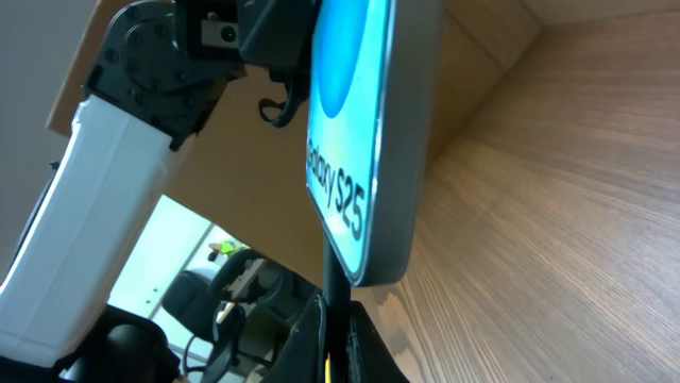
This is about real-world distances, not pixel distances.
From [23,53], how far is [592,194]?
235.5 centimetres

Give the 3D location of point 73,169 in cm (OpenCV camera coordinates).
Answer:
(-15.6, -1.2, 20.3)

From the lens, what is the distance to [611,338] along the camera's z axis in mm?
334

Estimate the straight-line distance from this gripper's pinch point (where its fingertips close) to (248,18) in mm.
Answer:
94

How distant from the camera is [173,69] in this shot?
0.191 meters

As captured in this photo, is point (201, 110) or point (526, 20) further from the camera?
point (526, 20)

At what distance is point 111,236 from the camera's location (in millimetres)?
221

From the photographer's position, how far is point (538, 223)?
474 millimetres

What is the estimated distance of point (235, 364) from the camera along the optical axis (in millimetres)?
2555

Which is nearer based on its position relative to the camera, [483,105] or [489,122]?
[489,122]

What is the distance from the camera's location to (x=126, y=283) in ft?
8.908

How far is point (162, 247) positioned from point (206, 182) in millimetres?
2244

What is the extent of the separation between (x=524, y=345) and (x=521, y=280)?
8.3cm

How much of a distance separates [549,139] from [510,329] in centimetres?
30.3

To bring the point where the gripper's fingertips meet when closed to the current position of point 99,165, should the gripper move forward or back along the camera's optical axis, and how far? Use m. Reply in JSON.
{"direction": "forward", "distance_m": 0.110}

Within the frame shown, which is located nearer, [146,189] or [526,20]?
[146,189]

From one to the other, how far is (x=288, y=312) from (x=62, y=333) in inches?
75.50

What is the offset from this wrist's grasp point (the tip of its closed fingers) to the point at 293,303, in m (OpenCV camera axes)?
(-0.248, 0.621, 1.904)

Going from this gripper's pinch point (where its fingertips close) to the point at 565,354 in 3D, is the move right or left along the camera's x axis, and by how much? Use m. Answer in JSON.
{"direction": "right", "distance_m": 0.242}

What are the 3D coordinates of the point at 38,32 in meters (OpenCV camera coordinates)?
(-1.448, -0.769, 1.662)

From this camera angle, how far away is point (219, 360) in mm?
2555

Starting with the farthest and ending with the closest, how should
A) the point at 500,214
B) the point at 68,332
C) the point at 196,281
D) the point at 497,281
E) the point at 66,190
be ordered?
1. the point at 196,281
2. the point at 500,214
3. the point at 497,281
4. the point at 68,332
5. the point at 66,190

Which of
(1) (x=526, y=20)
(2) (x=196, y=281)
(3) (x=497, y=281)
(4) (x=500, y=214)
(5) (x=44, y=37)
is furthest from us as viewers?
(2) (x=196, y=281)

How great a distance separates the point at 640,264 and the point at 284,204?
617mm

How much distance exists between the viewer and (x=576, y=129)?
50.9 cm

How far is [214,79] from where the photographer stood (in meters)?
0.201

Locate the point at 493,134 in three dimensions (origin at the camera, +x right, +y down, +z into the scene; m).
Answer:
(0.307, -0.109, 0.670)
